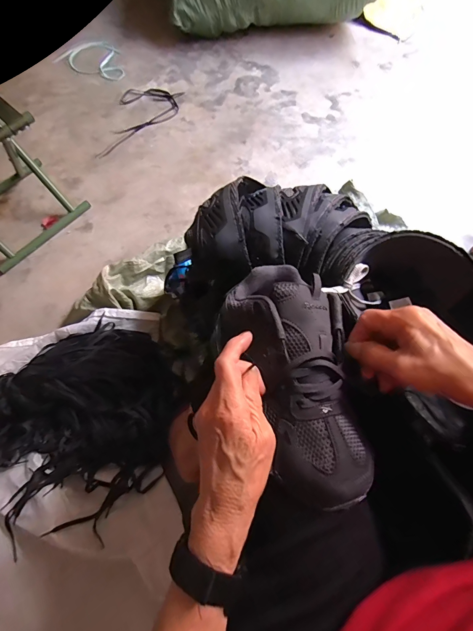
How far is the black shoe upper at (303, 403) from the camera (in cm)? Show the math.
Endpoints: (274, 265), (324, 510)
Physical size ≈ 24.0 cm
Size in the image = √((324 - 274)² + (510 - 265)²) = 250 px
Focal length ≈ 330 px
Depth = focal length · physical size / size in the image = 330 · 24.0 / 250 = 31.7 cm
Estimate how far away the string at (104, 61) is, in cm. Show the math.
Endpoints: (54, 60), (124, 75)
Physical size ≈ 27.0 cm
Size in the image = √((124 - 54)² + (75 - 60)²) = 72 px
Depth = focal length · physical size / size in the image = 330 · 27.0 / 72 = 123.8 cm
